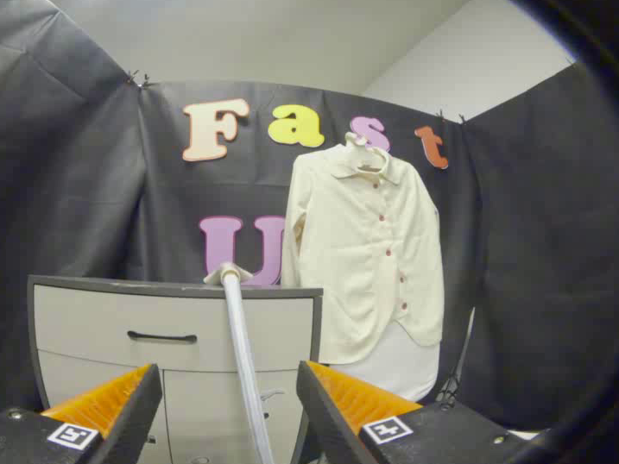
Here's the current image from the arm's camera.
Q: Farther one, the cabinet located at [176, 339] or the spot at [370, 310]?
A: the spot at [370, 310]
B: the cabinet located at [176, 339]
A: A
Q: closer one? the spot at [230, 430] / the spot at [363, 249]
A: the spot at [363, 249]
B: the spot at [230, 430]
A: B
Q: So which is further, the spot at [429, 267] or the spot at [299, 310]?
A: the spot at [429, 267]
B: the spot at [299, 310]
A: A
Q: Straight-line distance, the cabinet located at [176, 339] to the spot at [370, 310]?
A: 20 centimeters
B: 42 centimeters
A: B
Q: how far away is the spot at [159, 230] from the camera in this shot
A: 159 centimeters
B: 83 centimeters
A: B
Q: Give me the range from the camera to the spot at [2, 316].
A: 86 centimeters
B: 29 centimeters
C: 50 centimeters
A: B
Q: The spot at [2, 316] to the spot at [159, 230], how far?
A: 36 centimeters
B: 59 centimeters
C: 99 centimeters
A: B
